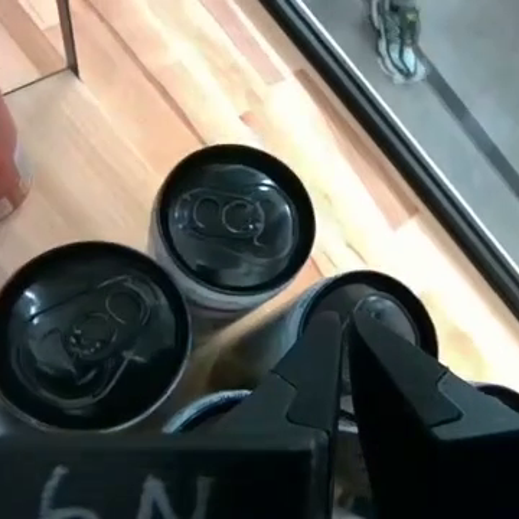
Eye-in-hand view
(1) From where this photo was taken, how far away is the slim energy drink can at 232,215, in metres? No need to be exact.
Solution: 0.16 m.
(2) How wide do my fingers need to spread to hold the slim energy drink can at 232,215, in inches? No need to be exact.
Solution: 2 in.
